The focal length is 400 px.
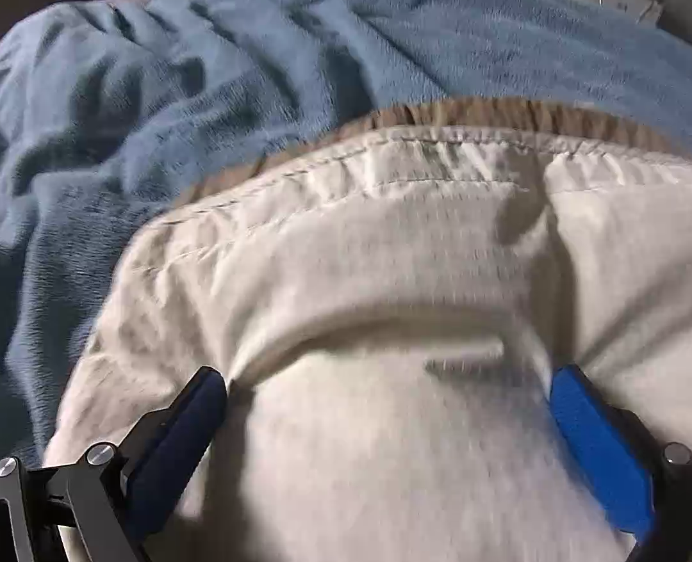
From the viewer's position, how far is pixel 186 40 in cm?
30.7

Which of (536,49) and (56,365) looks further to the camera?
(536,49)

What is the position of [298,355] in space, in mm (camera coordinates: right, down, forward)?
(-14, 22, 115)

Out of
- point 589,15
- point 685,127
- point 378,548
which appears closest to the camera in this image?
point 378,548

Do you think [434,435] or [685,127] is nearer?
[434,435]

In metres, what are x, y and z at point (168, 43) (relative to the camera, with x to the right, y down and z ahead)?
(-0.175, -0.219, 0.299)

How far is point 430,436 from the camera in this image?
0.314 ft

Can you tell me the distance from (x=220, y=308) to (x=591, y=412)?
0.110 m

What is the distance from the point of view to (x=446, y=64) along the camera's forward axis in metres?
0.301

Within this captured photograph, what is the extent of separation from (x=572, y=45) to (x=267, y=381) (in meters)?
0.433

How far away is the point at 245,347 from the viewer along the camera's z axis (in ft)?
0.387

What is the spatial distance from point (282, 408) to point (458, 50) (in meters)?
0.343

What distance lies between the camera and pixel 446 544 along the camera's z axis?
0.080 m

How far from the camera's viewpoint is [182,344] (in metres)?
0.122

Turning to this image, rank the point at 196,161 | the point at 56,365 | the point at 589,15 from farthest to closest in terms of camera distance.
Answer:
the point at 589,15
the point at 196,161
the point at 56,365

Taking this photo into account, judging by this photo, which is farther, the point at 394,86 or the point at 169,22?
the point at 169,22

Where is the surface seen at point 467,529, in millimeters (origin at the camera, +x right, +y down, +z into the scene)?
(29, 63, 82)

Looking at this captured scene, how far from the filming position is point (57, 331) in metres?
0.165

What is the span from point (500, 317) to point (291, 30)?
12.64 inches

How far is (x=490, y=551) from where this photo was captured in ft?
0.255

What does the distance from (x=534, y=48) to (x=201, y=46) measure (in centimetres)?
32.6

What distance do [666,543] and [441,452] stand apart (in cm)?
6.2

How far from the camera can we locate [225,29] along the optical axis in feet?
1.035
